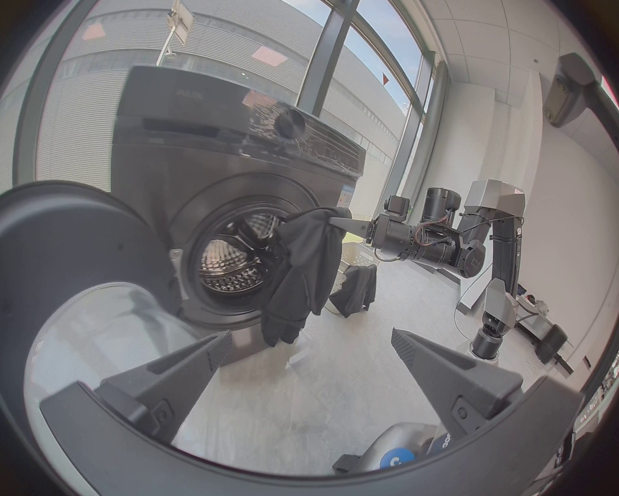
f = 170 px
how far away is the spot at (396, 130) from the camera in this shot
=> approx. 155.5 centimetres
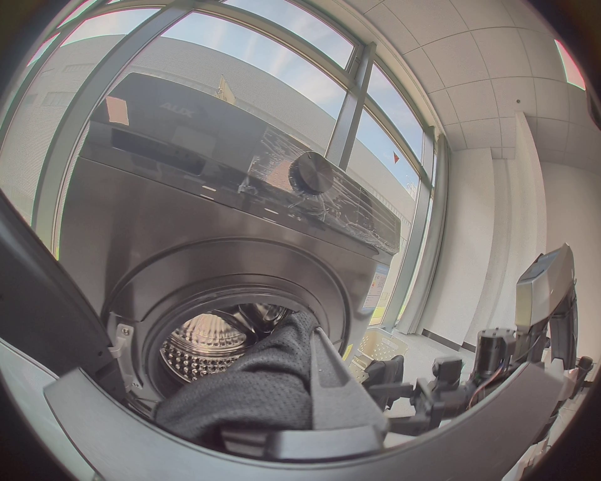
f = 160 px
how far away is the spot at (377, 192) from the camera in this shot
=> approx. 131.3 centimetres
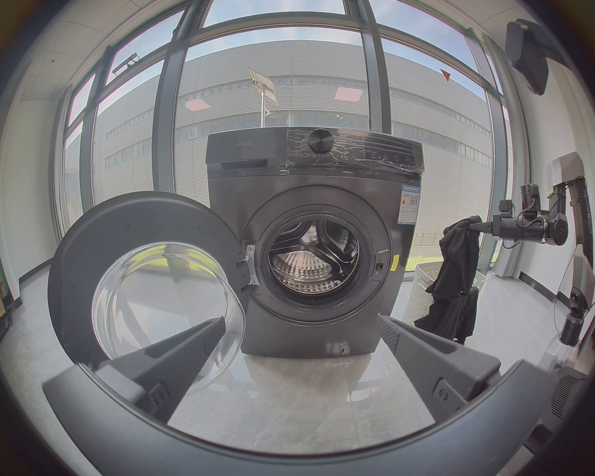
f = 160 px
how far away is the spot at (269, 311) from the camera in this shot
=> approx. 50.0 centimetres
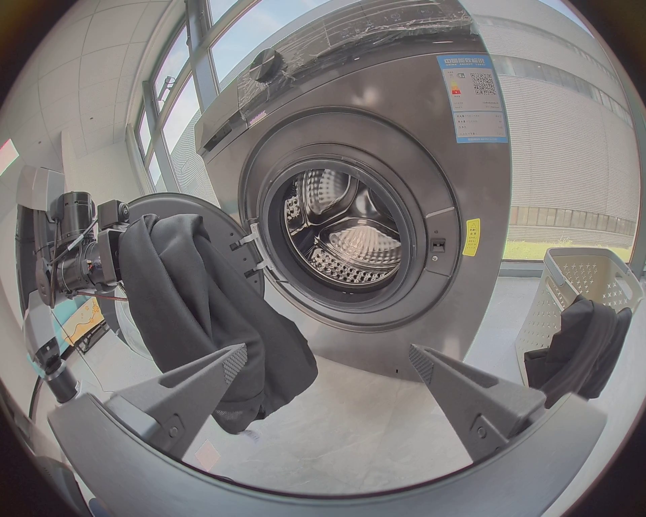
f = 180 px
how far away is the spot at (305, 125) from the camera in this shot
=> approx. 22.3 centimetres
